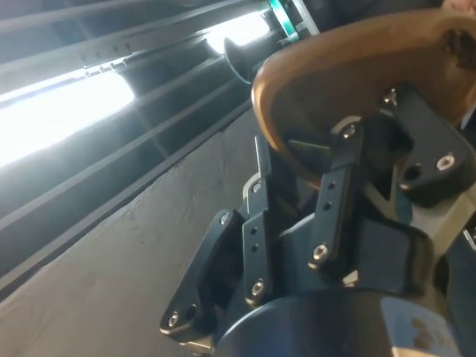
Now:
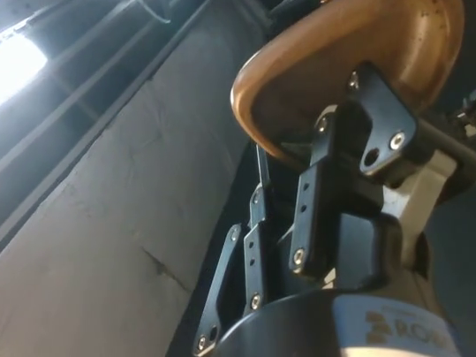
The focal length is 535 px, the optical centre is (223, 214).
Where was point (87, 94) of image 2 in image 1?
[163, 133]
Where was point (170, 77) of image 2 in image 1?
[240, 132]
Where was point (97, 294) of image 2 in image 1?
[133, 317]
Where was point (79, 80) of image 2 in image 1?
[158, 119]
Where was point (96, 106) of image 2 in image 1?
[168, 146]
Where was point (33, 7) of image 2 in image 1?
[132, 48]
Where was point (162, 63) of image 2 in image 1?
[235, 118]
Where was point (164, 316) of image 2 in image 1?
[190, 355]
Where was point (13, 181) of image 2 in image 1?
[81, 197]
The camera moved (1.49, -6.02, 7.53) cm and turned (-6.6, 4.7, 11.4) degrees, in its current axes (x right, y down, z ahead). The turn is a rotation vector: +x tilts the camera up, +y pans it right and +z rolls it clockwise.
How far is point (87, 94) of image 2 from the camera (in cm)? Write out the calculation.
Match in image 1: (163, 133)
Lens distortion: small
Corrected for the turn = (163, 133) rotated by (6.6, -4.7, -11.4) degrees = (95, 86)
Disparity in x = 95 - 87 = 8 px, too small to triangulate
Depth ≈ 261.3 cm
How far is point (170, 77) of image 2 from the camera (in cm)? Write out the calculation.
Match in image 1: (240, 132)
Lens distortion: small
Corrected for the turn = (240, 132) rotated by (6.6, -4.7, -11.4) degrees = (173, 70)
Disparity in y = 70 - 77 = -7 px, too small to triangulate
Depth ≈ 318.5 cm
